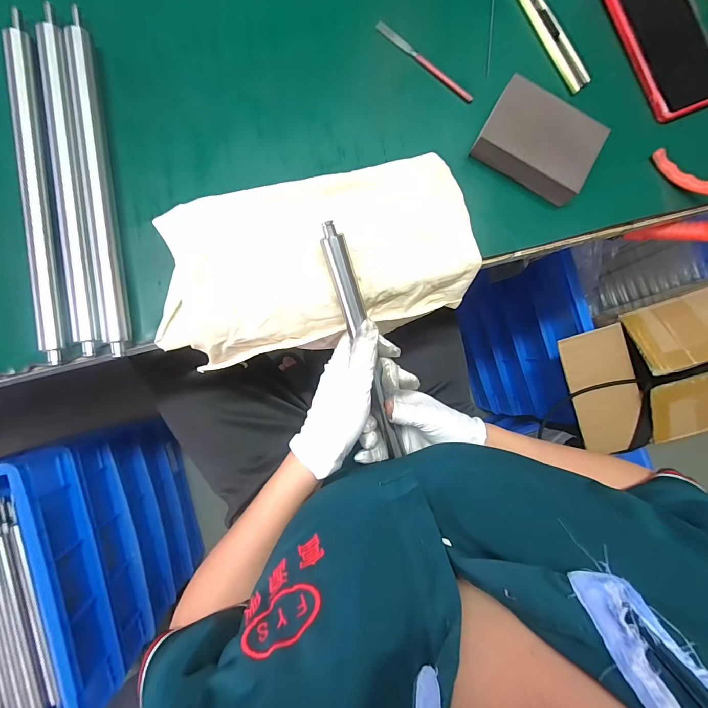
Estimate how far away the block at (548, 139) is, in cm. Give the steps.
Opposite edges: (490, 111), (590, 171)
Real size: about 10.0 cm
Size in pixels = sqrt((590 - 490)^2 + (171 - 111)^2) = 117 px
Focal length: about 350 px
Distance = focal length * real size / size in pixels = 350 * 10.0 / 117 = 29.9 cm
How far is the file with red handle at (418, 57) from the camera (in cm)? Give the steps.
Opposite edges: (376, 23), (472, 102)
Real size: about 10.9 cm
Size in pixels = sqrt((472 - 376)^2 + (102 - 23)^2) = 124 px
Distance = focal length * real size / size in pixels = 350 * 10.9 / 124 = 30.8 cm
